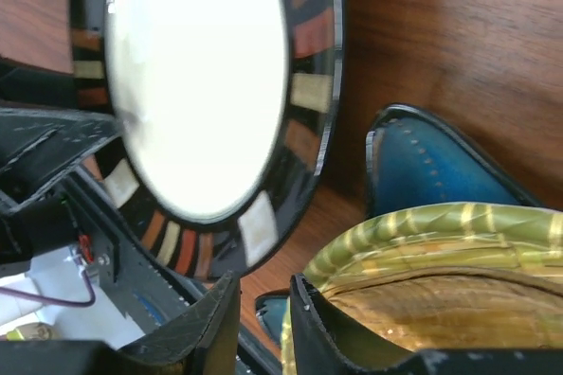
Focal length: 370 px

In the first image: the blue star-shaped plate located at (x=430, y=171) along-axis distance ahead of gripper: 1 centimetre
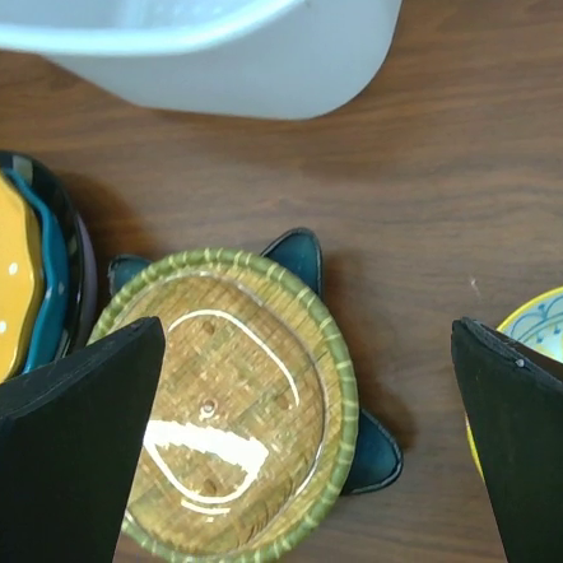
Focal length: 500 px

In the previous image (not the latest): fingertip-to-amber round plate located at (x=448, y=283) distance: 7 centimetres
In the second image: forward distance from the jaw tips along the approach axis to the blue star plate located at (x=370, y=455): 1 centimetre
